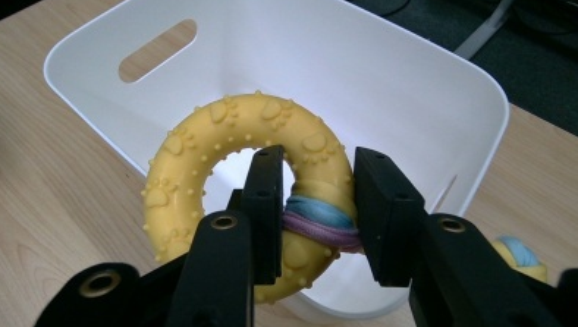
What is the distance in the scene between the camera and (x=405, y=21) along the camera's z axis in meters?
1.387

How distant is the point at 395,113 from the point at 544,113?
1.260 metres

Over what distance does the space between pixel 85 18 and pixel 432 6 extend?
145.5 cm

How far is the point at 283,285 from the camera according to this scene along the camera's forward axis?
0.090 m

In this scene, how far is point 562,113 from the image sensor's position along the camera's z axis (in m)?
1.173

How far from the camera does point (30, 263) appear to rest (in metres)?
0.283

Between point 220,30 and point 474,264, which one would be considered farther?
point 220,30

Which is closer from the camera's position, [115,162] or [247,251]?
[247,251]

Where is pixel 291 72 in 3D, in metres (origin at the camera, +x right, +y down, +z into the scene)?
(0.002, -0.092, 0.321)

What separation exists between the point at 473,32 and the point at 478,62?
0.158 m

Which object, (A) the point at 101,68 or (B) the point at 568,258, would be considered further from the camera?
(B) the point at 568,258

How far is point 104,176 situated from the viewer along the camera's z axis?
0.325 m

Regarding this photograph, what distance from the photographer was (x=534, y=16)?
1.430 metres

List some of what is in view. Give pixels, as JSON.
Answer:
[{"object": "ring", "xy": [232, 170]}]

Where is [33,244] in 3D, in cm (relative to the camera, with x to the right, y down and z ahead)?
(-23.3, 7.4, 29.1)

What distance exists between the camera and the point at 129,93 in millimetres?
271

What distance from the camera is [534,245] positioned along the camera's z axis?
0.293m

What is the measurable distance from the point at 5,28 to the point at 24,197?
271 millimetres
